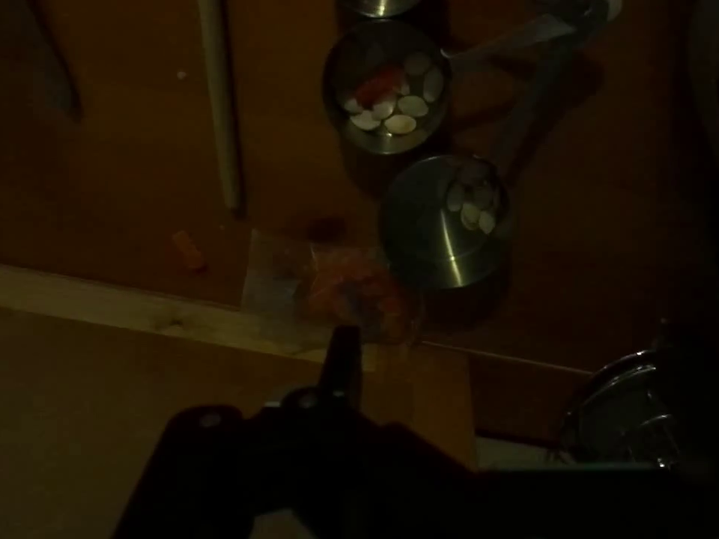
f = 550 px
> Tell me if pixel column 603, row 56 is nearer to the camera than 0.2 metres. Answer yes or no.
No.
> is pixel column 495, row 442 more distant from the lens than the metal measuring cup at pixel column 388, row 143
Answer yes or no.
Yes.
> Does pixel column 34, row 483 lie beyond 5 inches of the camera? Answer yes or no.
Yes.
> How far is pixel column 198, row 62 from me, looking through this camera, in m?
Approximately 0.338 metres.
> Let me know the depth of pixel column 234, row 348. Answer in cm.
Close to 38.6 centimetres.
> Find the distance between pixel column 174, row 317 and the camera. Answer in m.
0.403 metres, roughly.
